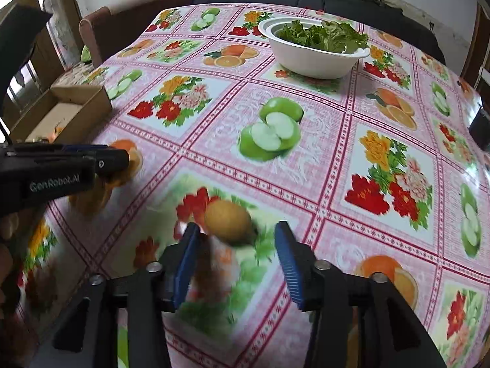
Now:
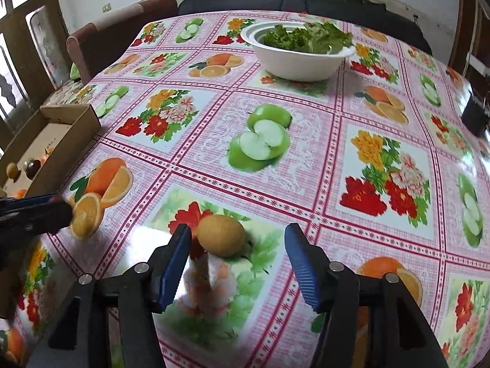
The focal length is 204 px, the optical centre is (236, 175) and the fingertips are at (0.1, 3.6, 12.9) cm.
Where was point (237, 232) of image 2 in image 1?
[243, 220]
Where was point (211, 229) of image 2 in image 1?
[218, 215]
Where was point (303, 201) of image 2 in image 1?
[310, 194]
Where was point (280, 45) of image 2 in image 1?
[296, 40]
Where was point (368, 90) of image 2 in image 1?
[380, 92]
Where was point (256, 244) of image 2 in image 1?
[261, 232]
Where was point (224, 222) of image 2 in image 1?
[231, 209]
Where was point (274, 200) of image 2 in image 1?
[281, 191]
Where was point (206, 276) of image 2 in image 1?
[210, 260]
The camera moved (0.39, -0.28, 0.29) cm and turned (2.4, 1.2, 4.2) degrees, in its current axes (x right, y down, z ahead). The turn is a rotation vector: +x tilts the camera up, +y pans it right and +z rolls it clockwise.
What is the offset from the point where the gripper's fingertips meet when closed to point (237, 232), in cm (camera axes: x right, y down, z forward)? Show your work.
Match in image 1: (243, 220)
Lens distortion: small
With the camera's turn undone = (243, 220) rotated by (-2.4, -1.2, -4.2) degrees = (242, 229)
Parallax in x = 242 - 237 = 5 px, too small to triangulate
Depth ~ 11.5 cm
Right of the camera = (x - centre x) * depth / focal length = (237 - 236) * 11.5 / 204 = 0.1 cm
Down from the camera = (y - centre y) * depth / focal length = (232 - 175) * 11.5 / 204 = 3.2 cm
Offset = (right, down, depth) - fingertips = (0.1, 3.2, 11.5) - (0.1, 3.6, 12.9) = (0.0, -0.4, -1.4) cm
Would closing now pinch that exact spot? yes
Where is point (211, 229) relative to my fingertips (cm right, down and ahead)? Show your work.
Match in image 1: (218, 215)
Lens distortion: small
With the camera's turn undone = (218, 215) rotated by (-2.4, -1.2, -4.2) degrees = (217, 225)
Parallax in x = 217 - 211 = 6 px, too small to triangulate
Depth ~ 11.3 cm
Right of the camera = (x - centre x) * depth / focal length = (211 - 236) * 11.3 / 204 = -1.4 cm
Down from the camera = (y - centre y) * depth / focal length = (229 - 175) * 11.3 / 204 = 3.0 cm
Offset = (right, down, depth) - fingertips = (-1.4, 3.0, 11.3) - (0.1, 3.6, 12.9) = (-1.5, -0.6, -1.6) cm
Would closing now pinch that exact spot? yes
